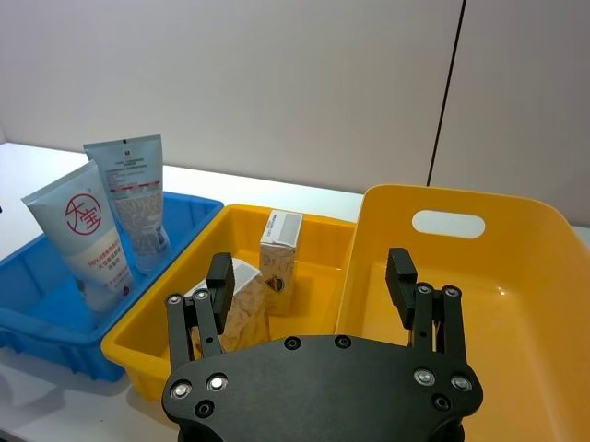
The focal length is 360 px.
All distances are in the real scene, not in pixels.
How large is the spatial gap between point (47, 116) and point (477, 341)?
86.7 cm

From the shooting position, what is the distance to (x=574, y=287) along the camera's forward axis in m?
0.32

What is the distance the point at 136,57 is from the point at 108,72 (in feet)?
0.24

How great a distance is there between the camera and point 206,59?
57.9cm

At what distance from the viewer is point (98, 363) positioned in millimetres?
320

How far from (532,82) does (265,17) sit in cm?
36.6

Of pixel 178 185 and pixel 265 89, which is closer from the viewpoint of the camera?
pixel 265 89

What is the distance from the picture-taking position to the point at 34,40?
64.6cm

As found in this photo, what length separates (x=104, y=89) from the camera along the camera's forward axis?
0.67 meters

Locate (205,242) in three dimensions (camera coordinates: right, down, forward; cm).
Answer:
(-10.4, 2.6, 41.3)

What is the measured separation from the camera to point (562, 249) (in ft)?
1.14

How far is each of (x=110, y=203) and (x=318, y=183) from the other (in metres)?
0.35

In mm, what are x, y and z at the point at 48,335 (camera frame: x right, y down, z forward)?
(-208, 97, 300)

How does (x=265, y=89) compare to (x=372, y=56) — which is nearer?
(x=372, y=56)

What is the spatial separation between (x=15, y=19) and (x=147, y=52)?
25.5 centimetres

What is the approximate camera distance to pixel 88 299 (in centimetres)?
36.3

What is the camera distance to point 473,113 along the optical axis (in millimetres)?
495

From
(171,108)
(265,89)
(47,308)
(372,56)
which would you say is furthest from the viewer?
(171,108)

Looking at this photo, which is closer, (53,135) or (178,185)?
(178,185)

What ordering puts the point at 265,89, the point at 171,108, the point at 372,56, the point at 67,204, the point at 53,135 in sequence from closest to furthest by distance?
the point at 67,204 < the point at 372,56 < the point at 265,89 < the point at 171,108 < the point at 53,135

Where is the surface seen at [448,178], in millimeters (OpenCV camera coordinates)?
(235, -65, 559)

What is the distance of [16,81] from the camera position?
0.72 metres

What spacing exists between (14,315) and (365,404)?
0.35 meters
